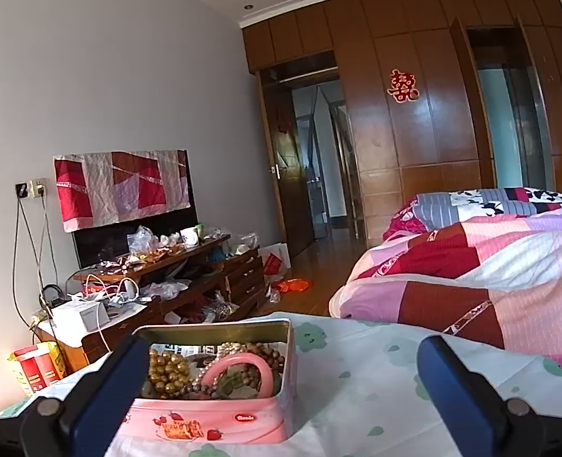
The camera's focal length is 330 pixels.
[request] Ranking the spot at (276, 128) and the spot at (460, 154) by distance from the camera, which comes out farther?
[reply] The spot at (276, 128) sits farther back.
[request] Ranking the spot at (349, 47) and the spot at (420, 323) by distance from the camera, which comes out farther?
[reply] The spot at (349, 47) sits farther back.
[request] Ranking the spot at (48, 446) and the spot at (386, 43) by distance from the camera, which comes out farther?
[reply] The spot at (386, 43) sits farther back.
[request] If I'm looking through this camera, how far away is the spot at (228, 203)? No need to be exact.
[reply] Its depth is about 2.7 meters.
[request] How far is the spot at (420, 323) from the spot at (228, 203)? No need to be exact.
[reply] The distance is about 2.3 meters.
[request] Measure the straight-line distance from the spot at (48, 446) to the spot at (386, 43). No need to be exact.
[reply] Straight line: 3.4 meters.
